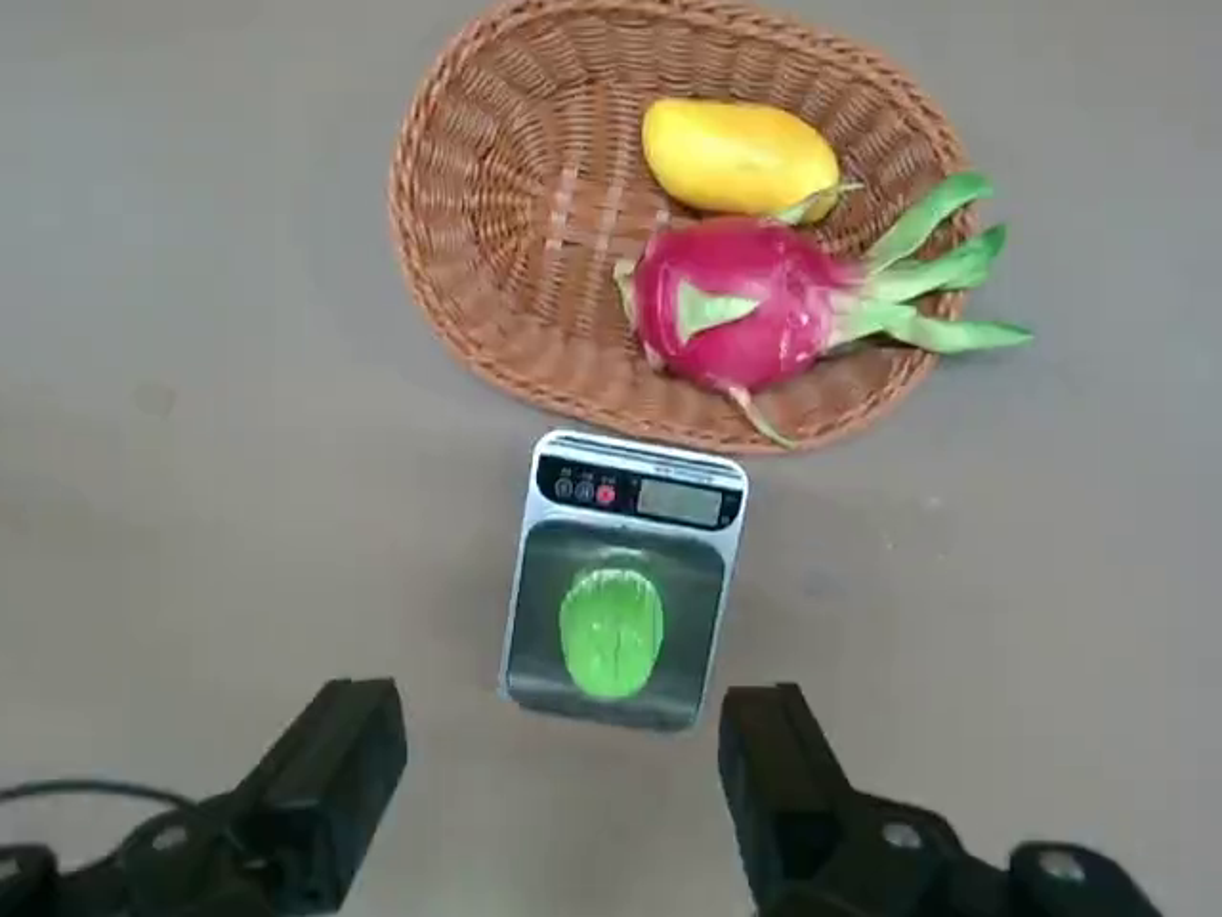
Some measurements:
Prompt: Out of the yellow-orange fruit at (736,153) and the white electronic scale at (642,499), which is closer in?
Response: I'd say the yellow-orange fruit.

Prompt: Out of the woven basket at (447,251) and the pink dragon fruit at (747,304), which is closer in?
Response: I'd say the pink dragon fruit.

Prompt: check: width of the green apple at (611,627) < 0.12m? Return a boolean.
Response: True

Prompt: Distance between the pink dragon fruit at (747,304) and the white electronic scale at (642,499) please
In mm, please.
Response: Just about 176mm.

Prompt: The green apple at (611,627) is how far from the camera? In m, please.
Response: The green apple at (611,627) sits about 0.438m away.

